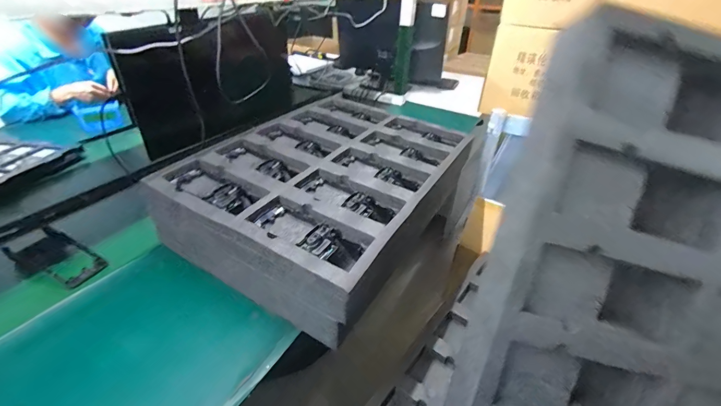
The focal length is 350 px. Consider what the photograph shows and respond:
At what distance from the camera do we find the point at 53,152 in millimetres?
988

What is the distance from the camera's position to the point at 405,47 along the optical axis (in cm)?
134.6

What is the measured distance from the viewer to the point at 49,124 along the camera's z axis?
1256mm

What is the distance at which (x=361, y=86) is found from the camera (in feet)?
5.274

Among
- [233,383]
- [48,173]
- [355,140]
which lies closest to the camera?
[233,383]

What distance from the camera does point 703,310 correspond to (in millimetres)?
405

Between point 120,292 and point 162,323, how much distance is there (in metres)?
0.103

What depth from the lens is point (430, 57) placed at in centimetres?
142.3

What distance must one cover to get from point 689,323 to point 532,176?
0.840ft

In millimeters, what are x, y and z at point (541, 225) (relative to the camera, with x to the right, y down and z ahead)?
(196, 25, 378)

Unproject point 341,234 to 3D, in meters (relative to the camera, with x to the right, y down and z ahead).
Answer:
(-0.029, 0.050, 0.556)

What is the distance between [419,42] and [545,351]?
1232mm

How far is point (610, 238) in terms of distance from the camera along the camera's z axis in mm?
396

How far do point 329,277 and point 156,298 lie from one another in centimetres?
33.3

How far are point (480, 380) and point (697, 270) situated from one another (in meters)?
0.280

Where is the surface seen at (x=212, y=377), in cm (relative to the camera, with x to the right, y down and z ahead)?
(-21.0, 24.6, 49.5)

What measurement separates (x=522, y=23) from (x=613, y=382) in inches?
36.70

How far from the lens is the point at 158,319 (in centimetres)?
56.0

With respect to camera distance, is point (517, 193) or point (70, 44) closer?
point (517, 193)

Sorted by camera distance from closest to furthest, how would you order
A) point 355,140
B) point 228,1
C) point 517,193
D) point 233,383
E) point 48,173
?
1. point 517,193
2. point 233,383
3. point 228,1
4. point 355,140
5. point 48,173

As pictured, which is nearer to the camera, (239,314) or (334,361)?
(239,314)

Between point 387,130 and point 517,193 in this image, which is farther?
point 387,130

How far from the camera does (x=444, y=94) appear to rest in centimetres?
157.1
